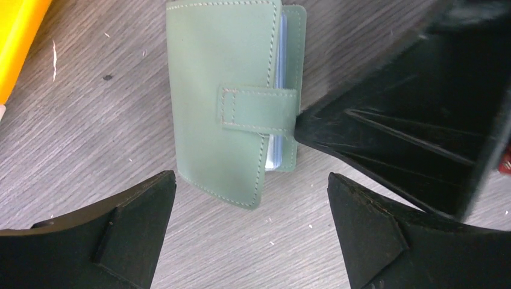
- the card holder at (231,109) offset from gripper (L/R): 9 mm to the left
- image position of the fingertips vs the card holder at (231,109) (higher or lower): lower
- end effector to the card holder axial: 15 mm
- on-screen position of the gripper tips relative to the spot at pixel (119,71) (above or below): below
